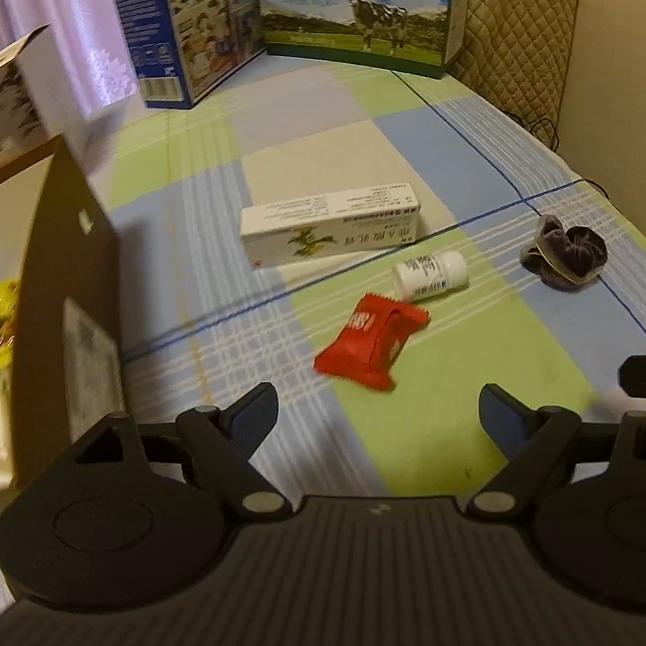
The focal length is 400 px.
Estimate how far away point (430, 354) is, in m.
0.247
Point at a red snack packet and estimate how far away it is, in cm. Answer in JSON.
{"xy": [370, 347], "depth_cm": 22.5}
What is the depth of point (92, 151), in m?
0.377
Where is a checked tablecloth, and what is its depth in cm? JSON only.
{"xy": [442, 132], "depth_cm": 38.6}
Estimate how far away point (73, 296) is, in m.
0.180
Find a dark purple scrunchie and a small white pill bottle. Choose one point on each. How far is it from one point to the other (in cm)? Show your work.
Dark purple scrunchie: at (565, 251), depth ≈ 25.0 cm
Small white pill bottle: at (432, 275), depth ≈ 25.5 cm
Offset in the image plane ≈ 9.5 cm
Depth offset = 25.5 - 25.0 = 0.5 cm
Straight-line distance = sqrt(offset in the image plane^2 + depth offset^2) = sqrt(9.5^2 + 0.5^2) = 9.5 cm
